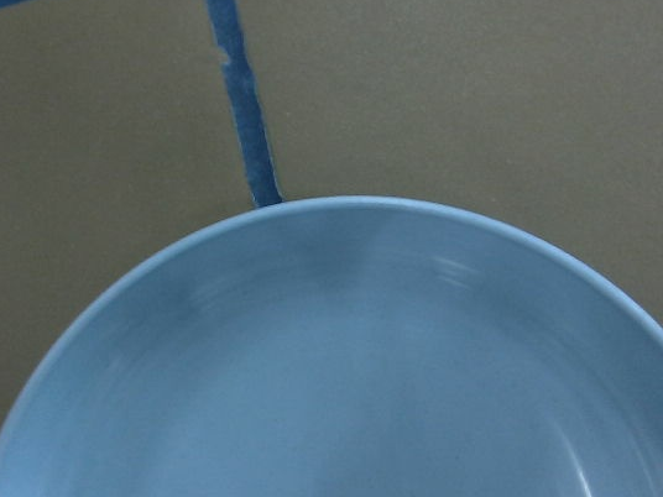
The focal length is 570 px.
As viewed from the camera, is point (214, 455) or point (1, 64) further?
point (1, 64)

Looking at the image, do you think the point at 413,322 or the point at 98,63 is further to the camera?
the point at 98,63

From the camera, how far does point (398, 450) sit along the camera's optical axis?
0.537 feet

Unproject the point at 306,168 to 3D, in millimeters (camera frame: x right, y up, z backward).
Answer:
(-8, 25, -181)

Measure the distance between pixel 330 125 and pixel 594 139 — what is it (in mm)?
81

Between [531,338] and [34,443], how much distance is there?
0.459 feet

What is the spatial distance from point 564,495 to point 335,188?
0.360 ft

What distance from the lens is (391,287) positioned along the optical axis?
0.551 feet

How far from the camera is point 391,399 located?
0.544ft

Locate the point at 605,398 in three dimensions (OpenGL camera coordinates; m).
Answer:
(0.076, -0.042, -0.160)

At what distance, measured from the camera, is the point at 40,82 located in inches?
7.42

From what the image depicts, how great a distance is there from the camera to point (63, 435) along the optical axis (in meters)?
0.155

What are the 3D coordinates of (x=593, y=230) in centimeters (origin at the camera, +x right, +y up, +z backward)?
(7.8, 0.5, -17.5)

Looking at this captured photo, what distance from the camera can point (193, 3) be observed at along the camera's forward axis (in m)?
0.191

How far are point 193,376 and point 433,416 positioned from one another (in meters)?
0.071

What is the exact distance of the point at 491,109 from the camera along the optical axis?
0.598 ft

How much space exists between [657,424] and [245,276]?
118 mm

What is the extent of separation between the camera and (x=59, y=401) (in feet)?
0.499

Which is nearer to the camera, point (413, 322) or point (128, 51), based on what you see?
point (413, 322)

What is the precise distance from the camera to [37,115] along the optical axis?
18.7 cm

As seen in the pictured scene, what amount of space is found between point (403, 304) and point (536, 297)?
0.119ft
